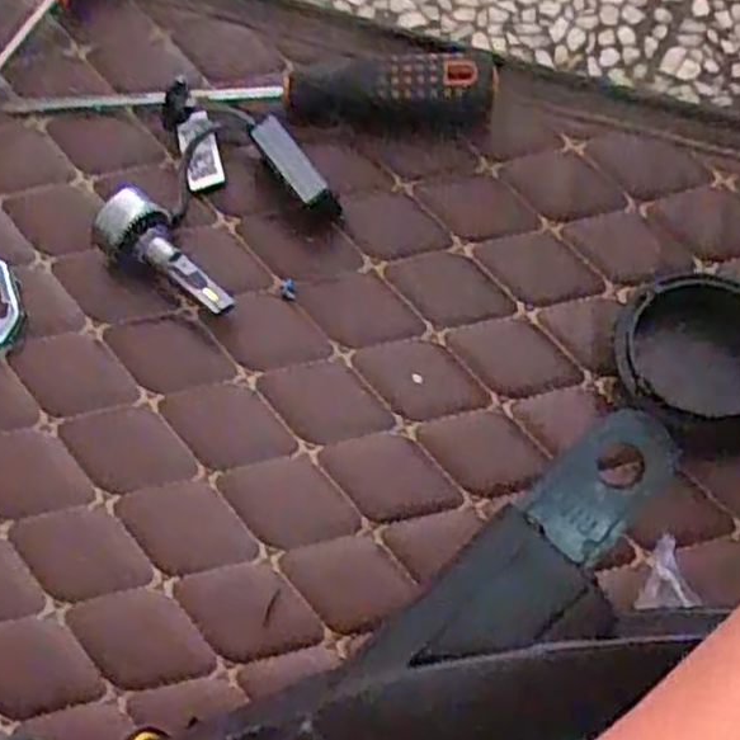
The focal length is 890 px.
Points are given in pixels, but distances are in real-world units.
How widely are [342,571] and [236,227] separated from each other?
0.578 ft

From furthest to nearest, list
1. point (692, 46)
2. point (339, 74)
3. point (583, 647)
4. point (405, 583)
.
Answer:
1. point (692, 46)
2. point (339, 74)
3. point (405, 583)
4. point (583, 647)

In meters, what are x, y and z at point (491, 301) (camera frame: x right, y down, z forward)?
(0.058, -0.033, 0.429)

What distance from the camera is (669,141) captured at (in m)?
0.458

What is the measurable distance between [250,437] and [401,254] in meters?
0.117

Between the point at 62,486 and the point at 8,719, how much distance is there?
0.097 metres

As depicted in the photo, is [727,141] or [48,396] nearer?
[48,396]

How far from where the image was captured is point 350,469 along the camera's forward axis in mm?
397

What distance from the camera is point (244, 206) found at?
17.41 inches

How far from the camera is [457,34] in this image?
50.2cm

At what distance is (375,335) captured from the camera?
0.419 metres

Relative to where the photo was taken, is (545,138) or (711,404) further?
(545,138)

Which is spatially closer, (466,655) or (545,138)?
(466,655)

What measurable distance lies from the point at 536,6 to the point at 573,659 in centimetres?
38.1

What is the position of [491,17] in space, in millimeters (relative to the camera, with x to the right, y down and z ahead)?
(68, -196, 504)

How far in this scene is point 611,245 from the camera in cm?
44.5

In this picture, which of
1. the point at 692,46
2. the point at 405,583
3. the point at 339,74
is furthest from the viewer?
the point at 692,46

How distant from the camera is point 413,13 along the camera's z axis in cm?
50.4

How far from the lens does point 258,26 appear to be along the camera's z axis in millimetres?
482

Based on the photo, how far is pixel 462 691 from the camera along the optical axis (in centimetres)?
27.2

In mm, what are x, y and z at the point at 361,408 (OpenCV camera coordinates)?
(-4, 17, 407)

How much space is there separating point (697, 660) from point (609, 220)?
0.900ft

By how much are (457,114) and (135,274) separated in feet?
0.575
